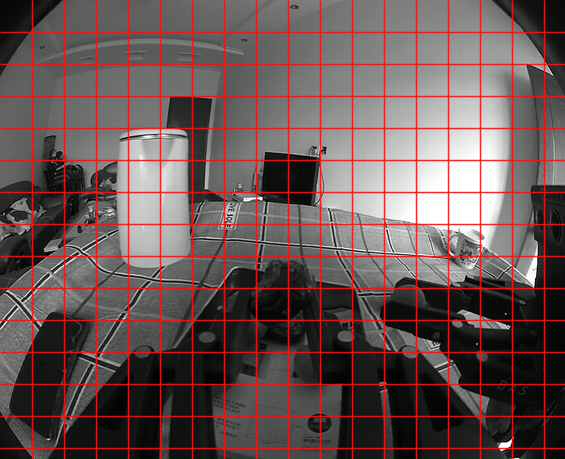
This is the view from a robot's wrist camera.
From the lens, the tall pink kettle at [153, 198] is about 10.9 inches away.
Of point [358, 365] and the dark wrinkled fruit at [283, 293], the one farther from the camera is the dark wrinkled fruit at [283, 293].
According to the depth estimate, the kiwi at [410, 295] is 4.5 inches from the camera.
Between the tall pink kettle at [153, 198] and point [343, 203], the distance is 61.7 inches.
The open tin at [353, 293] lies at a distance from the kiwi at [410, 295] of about 4.8 inches.
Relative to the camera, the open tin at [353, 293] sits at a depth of 9.1 inches.
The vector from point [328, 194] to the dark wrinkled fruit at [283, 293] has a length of 70.1 inches.
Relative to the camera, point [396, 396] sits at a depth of 2.1 inches.
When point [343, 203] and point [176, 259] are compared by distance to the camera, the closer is point [176, 259].
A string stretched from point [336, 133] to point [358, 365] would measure 72.7 inches.
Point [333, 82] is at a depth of 57.7 inches.
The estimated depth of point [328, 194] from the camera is 69.8 inches.
